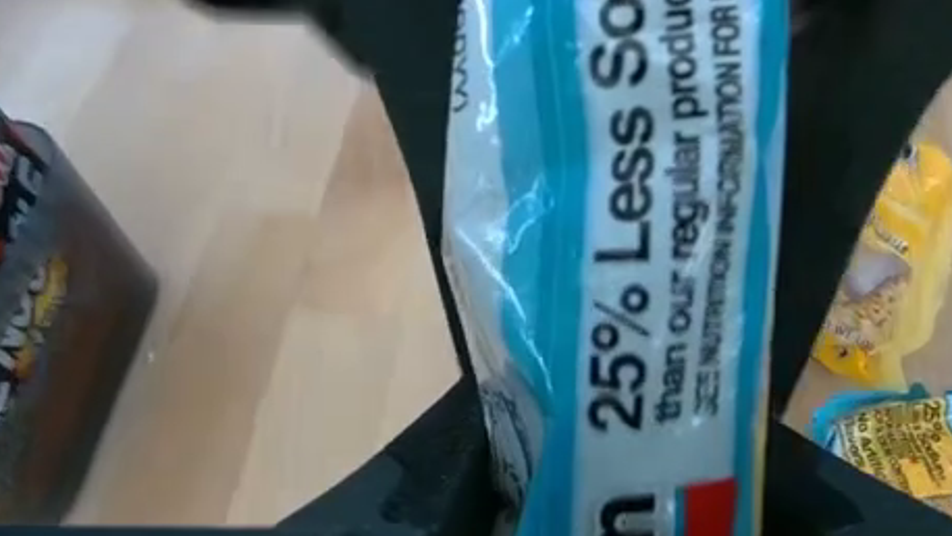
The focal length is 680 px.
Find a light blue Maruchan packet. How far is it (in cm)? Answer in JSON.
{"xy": [618, 96], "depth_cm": 6.0}
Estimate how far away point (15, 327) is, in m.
0.21
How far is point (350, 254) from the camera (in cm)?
29.4
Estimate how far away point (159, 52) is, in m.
0.36
